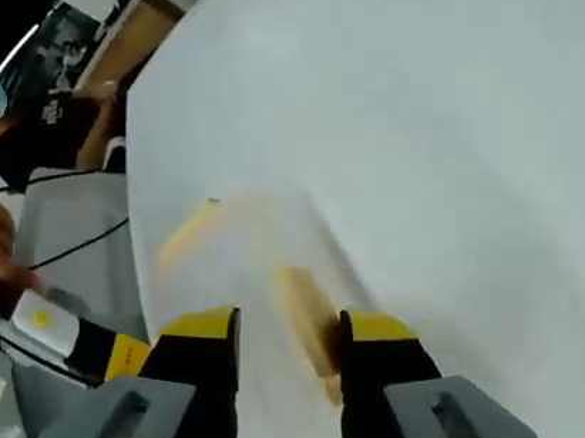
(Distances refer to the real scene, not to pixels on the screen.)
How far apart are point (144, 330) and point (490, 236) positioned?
380mm

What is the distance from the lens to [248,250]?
0.245 meters

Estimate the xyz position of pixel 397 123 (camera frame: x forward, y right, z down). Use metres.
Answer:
(0.189, 0.073, -0.064)

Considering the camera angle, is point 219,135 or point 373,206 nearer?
point 373,206

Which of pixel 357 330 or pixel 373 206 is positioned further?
pixel 373 206

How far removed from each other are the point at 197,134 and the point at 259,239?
0.171 metres

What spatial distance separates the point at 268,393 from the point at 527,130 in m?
0.252

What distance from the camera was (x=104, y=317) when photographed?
0.320 metres

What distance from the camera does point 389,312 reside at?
0.169 m

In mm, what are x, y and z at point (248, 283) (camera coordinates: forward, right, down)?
(238, -35, 53)

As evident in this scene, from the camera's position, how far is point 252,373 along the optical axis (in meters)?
0.216

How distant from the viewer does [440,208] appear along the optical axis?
163 mm

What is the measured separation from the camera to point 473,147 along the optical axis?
0.155 meters

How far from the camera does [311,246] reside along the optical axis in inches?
8.30

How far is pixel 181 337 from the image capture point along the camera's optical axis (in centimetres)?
8.3

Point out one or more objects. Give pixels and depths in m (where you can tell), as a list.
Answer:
- yellow latch (306, 317)
- container (245, 262): 0.245 m

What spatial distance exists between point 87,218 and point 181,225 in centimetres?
19.8

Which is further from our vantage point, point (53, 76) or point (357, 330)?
point (53, 76)
